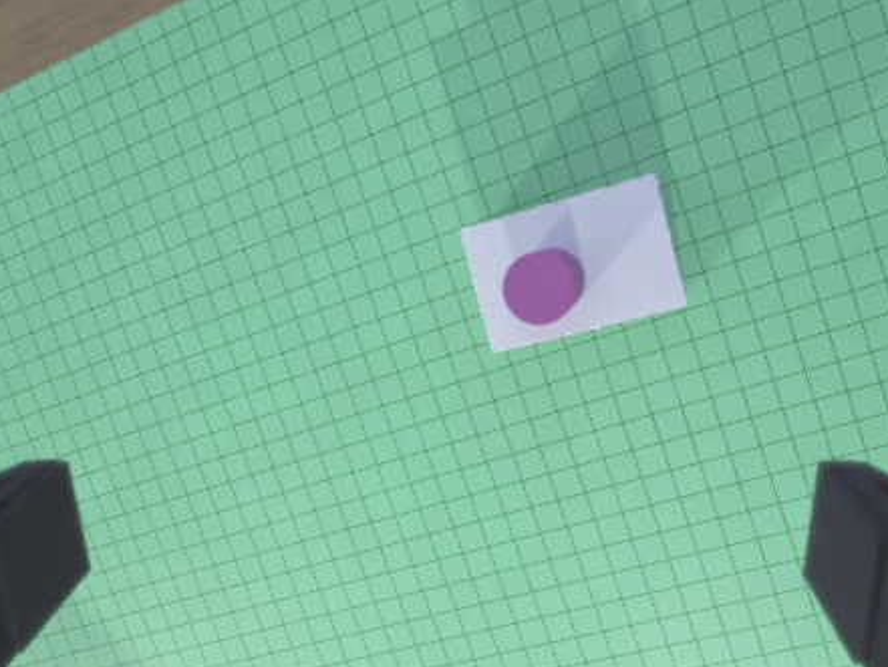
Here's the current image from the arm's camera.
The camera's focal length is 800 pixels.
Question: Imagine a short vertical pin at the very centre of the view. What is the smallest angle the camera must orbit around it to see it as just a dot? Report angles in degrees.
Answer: Around 17 deg

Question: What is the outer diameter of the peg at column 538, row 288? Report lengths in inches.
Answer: Around 0.9 in

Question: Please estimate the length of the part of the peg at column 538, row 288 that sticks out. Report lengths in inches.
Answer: Around 1.3 in

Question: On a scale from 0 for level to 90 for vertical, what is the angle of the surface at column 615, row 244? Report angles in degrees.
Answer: Around 0 deg

